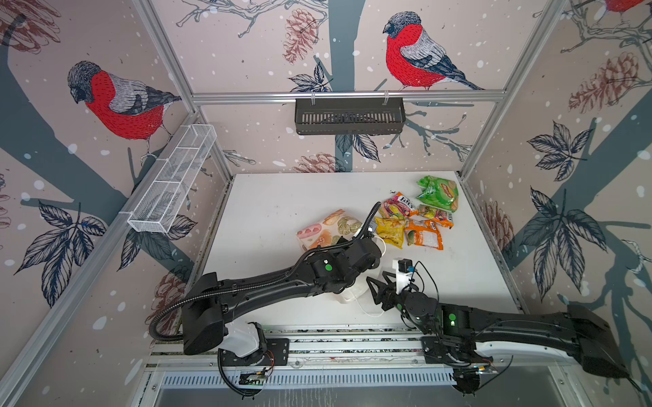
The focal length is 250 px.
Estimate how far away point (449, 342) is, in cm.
56.6
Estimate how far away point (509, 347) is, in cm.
57.4
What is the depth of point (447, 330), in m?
0.575
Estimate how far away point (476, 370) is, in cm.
71.0
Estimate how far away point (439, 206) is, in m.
1.077
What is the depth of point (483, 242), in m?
0.997
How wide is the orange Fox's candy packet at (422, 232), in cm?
14.7
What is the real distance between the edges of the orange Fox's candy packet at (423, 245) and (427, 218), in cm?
13.1
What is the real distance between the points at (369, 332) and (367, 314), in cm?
10.5
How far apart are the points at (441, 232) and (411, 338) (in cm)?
43.4
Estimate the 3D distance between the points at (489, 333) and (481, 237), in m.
0.567
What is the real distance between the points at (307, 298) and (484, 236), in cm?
84.8
